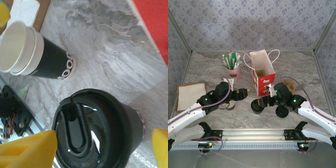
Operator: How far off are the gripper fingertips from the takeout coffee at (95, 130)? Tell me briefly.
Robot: Close to 21 millimeters.
